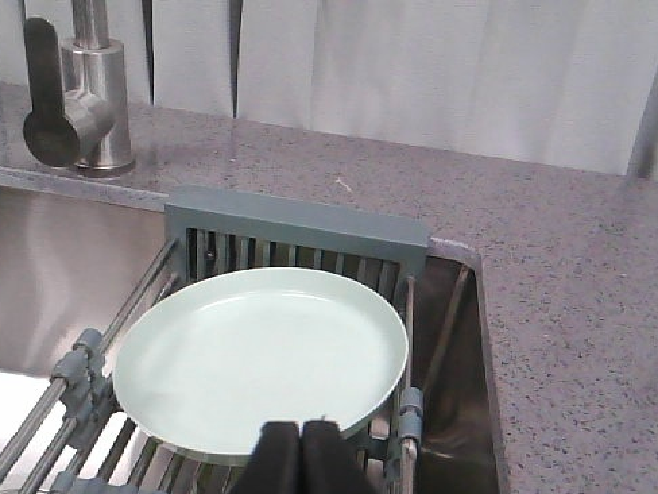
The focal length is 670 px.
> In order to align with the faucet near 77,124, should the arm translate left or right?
left
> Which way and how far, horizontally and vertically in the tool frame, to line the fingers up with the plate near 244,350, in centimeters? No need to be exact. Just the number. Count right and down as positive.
(-4, 12)
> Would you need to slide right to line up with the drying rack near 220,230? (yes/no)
No
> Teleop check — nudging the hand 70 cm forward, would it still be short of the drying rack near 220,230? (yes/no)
No
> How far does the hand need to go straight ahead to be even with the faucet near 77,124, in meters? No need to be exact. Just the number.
0.37
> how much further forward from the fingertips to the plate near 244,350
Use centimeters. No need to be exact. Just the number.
30
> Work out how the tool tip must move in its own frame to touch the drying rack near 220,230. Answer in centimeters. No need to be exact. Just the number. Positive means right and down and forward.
(-6, 6, 38)
